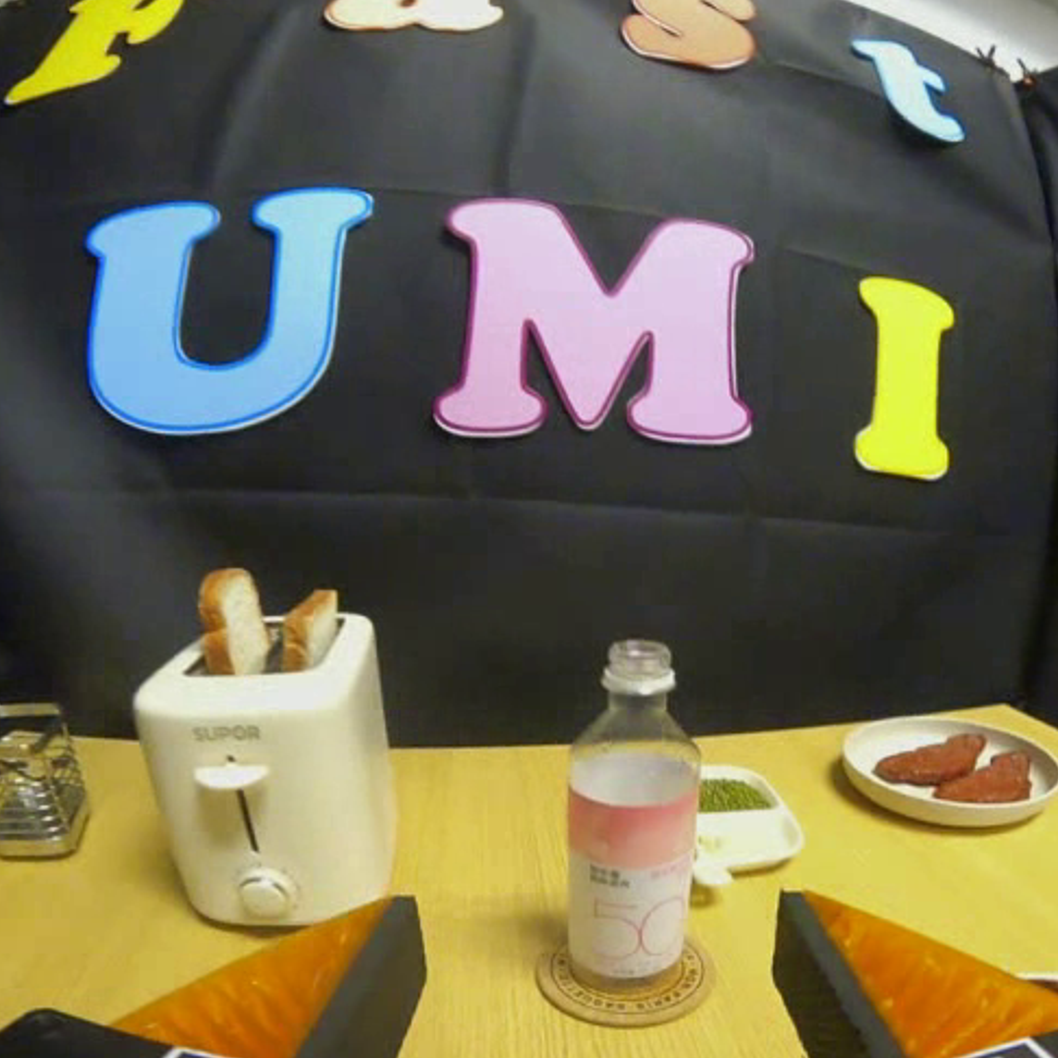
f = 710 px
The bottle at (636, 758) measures 5.4 cm across.
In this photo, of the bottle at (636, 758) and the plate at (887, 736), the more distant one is the plate.
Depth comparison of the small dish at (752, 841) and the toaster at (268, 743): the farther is the small dish.
